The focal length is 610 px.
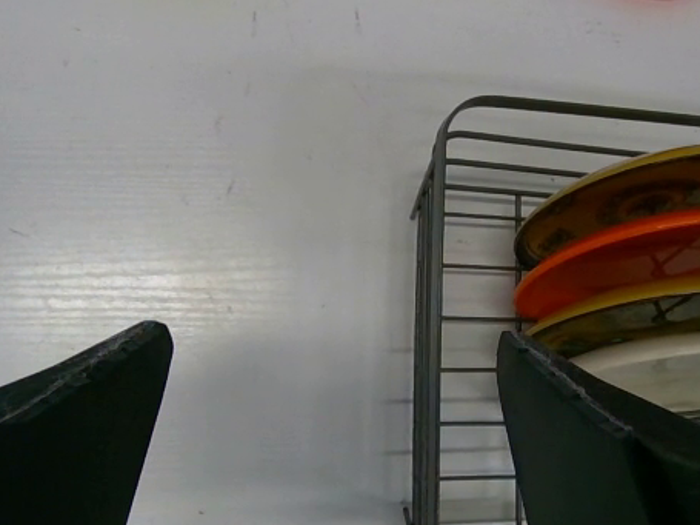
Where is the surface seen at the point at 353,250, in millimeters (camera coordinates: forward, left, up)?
(361, -2, 7)

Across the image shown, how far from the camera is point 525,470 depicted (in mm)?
123

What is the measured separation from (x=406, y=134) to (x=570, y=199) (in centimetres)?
12.4

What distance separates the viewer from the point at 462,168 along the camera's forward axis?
381mm

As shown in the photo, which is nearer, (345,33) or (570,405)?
(570,405)

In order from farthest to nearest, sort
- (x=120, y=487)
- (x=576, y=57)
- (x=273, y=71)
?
(x=576, y=57)
(x=273, y=71)
(x=120, y=487)

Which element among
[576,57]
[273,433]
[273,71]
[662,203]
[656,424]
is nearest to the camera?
[656,424]

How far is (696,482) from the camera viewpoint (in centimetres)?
6.2

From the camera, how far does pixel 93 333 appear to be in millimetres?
328

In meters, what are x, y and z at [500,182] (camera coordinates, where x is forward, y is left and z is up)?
(0.385, -0.096, 0.051)

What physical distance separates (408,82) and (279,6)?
0.091 m

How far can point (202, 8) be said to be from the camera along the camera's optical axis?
1.182ft

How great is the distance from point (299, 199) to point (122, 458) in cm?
24.9

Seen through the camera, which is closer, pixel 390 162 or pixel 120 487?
pixel 120 487

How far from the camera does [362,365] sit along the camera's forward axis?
1.163 ft

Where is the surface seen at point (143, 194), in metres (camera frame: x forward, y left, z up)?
(0.342, 0.116, 0.038)

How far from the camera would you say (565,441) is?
0.326 ft

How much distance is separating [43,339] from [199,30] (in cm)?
19.7

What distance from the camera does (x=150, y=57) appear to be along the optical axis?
0.351 m

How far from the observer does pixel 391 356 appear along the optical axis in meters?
0.359

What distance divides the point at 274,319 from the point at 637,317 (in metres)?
0.190

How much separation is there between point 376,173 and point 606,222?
0.456 feet
